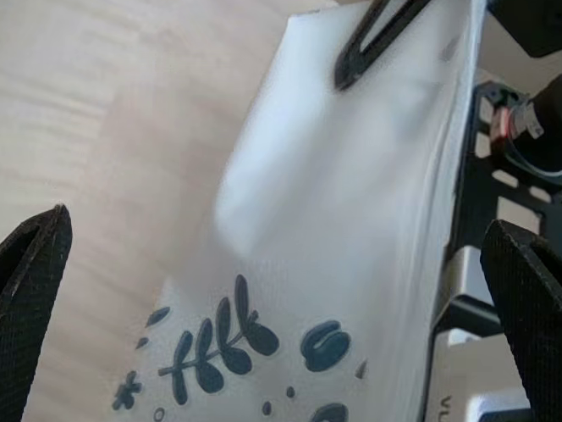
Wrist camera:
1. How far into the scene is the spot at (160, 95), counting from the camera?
28.2 cm
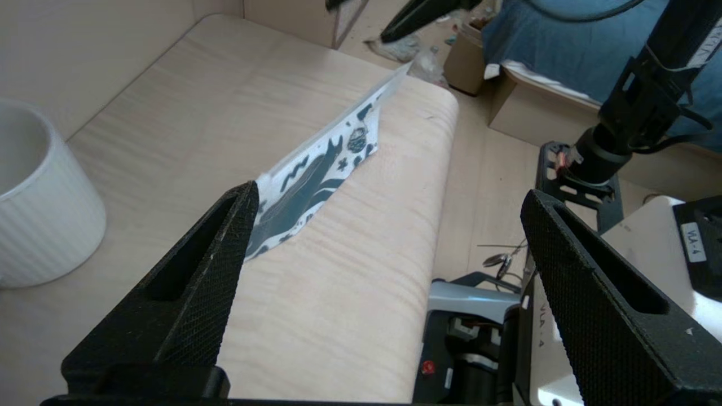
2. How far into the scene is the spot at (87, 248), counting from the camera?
27.1 cm
